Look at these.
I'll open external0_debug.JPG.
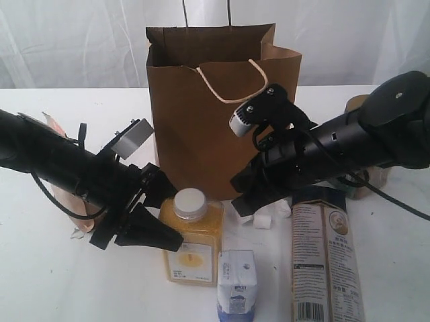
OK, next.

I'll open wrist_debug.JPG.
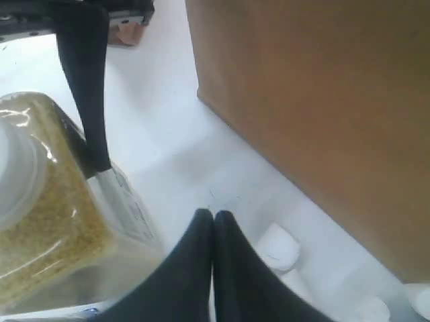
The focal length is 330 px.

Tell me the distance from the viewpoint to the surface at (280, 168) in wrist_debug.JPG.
about 25.3 cm

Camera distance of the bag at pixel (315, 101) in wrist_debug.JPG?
about 14.8 cm

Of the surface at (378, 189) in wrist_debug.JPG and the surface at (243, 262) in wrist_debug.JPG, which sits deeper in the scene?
the surface at (378, 189) in wrist_debug.JPG

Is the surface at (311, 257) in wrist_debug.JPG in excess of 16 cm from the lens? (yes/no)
yes

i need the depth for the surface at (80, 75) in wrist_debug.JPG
about 14.0 cm

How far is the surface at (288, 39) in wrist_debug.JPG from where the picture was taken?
about 13.2 cm

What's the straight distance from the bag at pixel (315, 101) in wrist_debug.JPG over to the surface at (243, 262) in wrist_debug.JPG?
about 9.0 cm

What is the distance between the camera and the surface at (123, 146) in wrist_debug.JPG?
about 27.6 cm

